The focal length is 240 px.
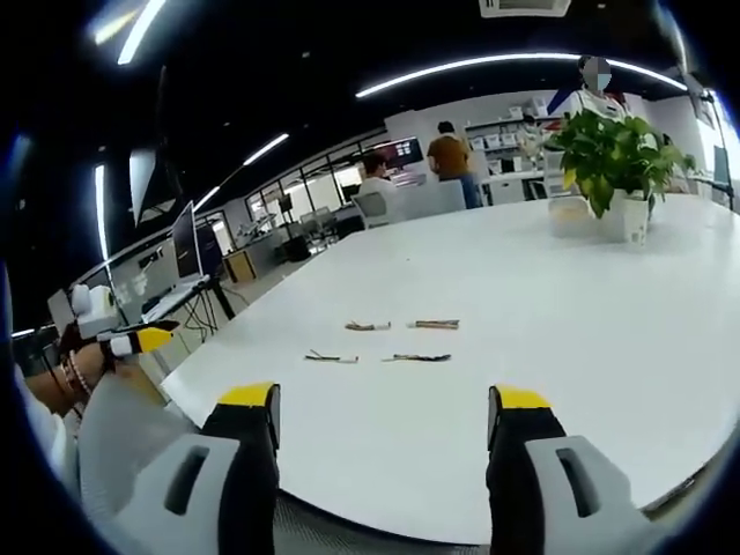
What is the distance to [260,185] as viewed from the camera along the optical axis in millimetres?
5750

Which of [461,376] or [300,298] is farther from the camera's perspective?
[300,298]

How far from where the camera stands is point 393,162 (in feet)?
9.946

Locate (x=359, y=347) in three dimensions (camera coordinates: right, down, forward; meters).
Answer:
(-0.030, 0.101, 0.362)

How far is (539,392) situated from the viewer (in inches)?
7.36

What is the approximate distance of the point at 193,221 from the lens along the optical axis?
0.611 m

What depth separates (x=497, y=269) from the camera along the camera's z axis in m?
0.451

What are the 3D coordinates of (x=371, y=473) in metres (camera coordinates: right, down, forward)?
(-0.006, 0.173, 0.170)

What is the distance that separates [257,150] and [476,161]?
420.6cm

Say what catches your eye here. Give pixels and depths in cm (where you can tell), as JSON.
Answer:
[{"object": "cable", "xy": [416, 357]}, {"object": "table", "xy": [555, 301], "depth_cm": 30.0}, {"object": "potted plant", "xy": [612, 162]}]

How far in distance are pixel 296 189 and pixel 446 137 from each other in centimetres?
484.2

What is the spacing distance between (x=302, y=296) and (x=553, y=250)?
25.41 inches

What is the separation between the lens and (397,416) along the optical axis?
22.6cm

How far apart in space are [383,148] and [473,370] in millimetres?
3309

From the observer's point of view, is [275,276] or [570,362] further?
[275,276]

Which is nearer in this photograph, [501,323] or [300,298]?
[501,323]

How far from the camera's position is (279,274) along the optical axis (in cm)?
436.9

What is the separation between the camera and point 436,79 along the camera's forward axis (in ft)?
10.914
